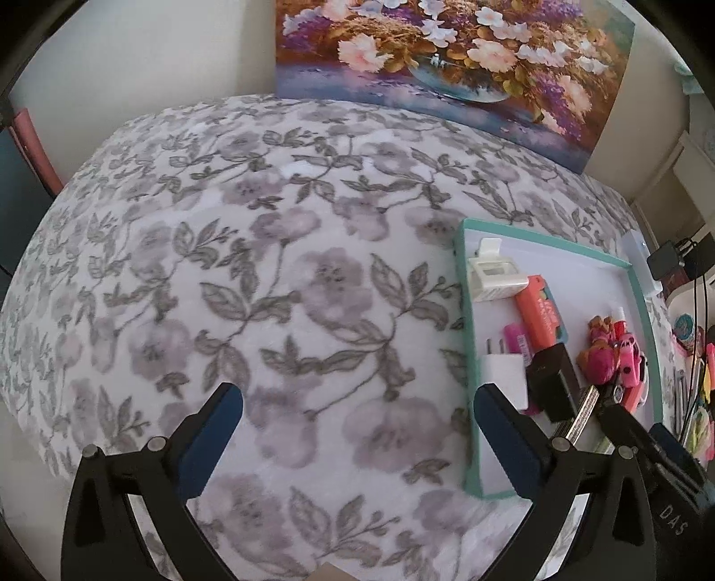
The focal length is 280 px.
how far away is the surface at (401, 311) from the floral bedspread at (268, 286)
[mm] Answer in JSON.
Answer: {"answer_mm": 112}
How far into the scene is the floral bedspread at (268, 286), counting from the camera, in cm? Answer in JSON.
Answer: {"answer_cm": 22.4}
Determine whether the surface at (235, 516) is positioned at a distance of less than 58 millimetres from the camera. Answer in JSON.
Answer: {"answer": false}
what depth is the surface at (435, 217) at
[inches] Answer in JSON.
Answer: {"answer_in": 10.4}
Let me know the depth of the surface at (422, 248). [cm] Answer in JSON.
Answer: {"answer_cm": 24.7}
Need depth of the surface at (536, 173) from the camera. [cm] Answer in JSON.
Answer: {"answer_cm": 32.7}
